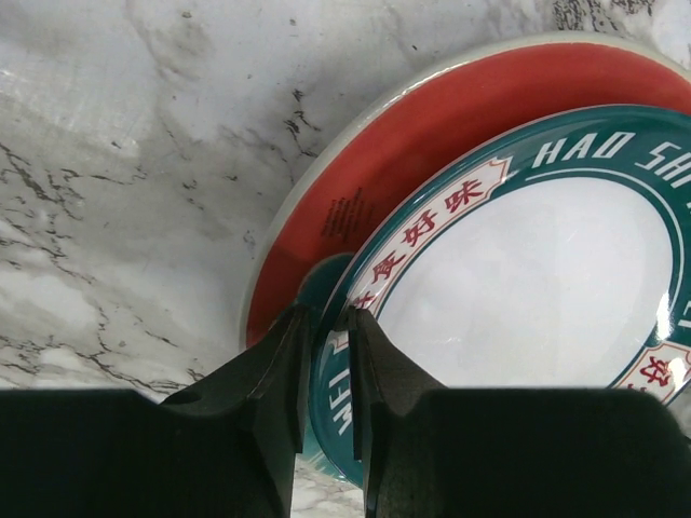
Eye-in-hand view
Range to the spot at (x=559, y=181) (cm)?
15.4 centimetres.

Compare the spot at (x=441, y=155) with the spot at (x=348, y=476): which one is closer to the camera?
The spot at (x=441, y=155).

Given 20 centimetres, is the larger red round plate at (x=432, y=119) nearer the camera than that?
Yes.

how far away is the spot at (x=42, y=118) from the camera in this shot
Use cm.
12.1 centimetres.

